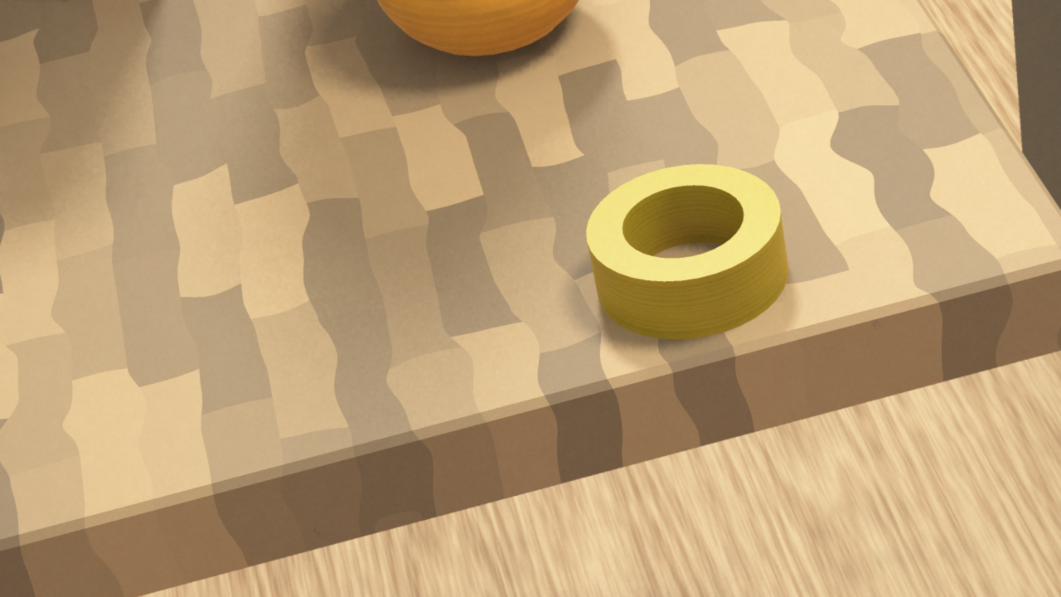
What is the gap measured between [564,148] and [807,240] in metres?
0.09

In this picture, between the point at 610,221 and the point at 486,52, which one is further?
the point at 486,52

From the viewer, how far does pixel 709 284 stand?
661 mm

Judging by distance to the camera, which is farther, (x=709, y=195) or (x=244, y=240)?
(x=244, y=240)

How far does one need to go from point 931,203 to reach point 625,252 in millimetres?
88

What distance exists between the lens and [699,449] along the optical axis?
1773mm

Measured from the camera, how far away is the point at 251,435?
26.40 inches

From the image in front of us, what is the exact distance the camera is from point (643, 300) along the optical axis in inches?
26.28

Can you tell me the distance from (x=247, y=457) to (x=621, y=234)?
113 mm

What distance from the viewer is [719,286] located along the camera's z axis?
0.66 m

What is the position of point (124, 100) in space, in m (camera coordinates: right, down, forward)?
(-0.127, -0.062, 0.814)

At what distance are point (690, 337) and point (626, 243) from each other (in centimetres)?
3.0

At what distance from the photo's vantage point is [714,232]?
2.296 ft

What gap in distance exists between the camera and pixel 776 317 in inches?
26.47

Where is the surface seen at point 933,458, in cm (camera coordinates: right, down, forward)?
(26.7, 10.6, 172.6)

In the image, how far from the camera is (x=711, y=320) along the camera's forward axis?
2.192ft

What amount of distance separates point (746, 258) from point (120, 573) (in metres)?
0.18

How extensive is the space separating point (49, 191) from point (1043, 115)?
1047 mm

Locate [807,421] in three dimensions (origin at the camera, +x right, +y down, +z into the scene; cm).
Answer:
(18.9, 8.4, 177.7)

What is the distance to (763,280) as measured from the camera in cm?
67.0

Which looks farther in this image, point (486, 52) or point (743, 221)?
point (486, 52)
